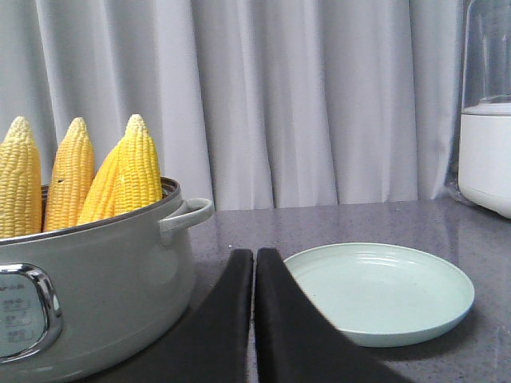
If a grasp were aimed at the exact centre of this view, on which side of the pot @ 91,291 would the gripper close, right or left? right
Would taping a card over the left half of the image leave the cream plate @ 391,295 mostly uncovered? yes
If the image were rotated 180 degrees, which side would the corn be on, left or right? right
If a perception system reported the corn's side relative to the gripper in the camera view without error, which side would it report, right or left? left
